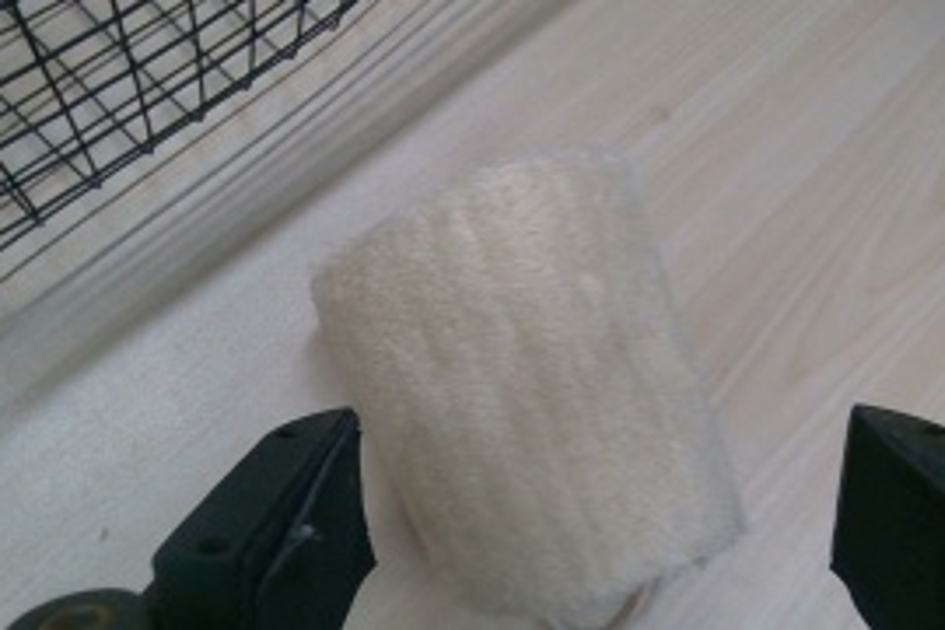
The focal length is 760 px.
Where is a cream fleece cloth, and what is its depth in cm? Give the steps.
Pixel: (505, 344)
Edges: (448, 190), (624, 598)
Size in the image = sqrt((624 - 448)**2 + (598 - 190)**2) = 444 px
Actual size ~ 7.4 cm
Depth = focal length * actual size / size in the image = 760 * 7.4 / 444 = 12.7 cm
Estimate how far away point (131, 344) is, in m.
0.159
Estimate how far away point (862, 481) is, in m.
0.090
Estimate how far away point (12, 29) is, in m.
0.159
